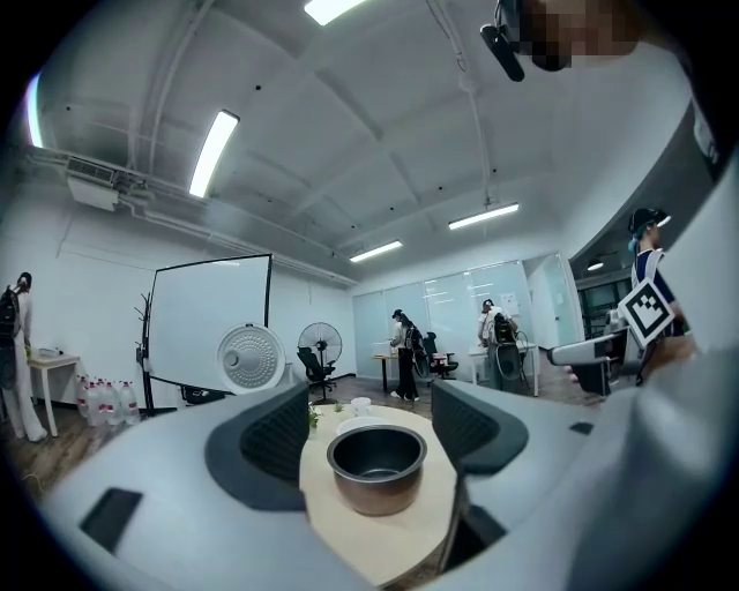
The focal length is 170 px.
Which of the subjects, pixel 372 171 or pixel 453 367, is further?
pixel 453 367

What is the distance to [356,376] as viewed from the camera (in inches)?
183.67

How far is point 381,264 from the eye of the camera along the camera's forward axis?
489.2 centimetres

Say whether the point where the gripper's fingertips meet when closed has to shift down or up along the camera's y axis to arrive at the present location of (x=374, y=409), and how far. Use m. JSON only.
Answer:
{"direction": "down", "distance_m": 0.570}

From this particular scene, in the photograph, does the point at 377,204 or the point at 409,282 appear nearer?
the point at 377,204

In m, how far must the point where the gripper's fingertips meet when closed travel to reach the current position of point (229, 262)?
1.340

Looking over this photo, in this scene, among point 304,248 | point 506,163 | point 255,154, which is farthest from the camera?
point 304,248

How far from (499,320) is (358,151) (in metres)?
3.215

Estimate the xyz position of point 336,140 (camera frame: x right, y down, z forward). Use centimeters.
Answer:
(-48.5, -229.2, 197.2)

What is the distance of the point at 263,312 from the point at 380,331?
379.8 cm

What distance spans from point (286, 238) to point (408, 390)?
406.1 centimetres

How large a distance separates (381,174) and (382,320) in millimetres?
3352

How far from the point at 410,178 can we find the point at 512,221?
253.4 cm

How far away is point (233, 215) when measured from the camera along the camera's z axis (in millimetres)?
2653

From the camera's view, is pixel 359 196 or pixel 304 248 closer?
pixel 359 196

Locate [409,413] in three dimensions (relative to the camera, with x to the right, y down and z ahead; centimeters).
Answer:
(19.9, 58.9, 78.1)

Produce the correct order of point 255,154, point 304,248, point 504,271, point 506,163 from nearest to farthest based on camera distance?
1. point 255,154
2. point 506,163
3. point 504,271
4. point 304,248

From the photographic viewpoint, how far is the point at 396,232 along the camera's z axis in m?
4.169

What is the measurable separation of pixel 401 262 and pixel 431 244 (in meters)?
0.918

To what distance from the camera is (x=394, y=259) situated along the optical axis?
4684mm

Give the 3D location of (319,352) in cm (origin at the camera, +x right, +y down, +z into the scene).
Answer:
(-97.6, 104.1, 317.9)

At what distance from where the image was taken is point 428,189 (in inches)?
118.99

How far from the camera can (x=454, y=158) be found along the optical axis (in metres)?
2.282

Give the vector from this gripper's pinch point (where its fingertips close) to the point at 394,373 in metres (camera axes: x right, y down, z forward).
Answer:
(0.593, 1.821, 4.005)

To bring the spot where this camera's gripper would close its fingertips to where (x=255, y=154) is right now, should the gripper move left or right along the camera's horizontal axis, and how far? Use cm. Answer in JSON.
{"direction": "left", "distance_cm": 172.7}

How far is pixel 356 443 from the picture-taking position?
0.402 meters

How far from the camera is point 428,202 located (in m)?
3.172
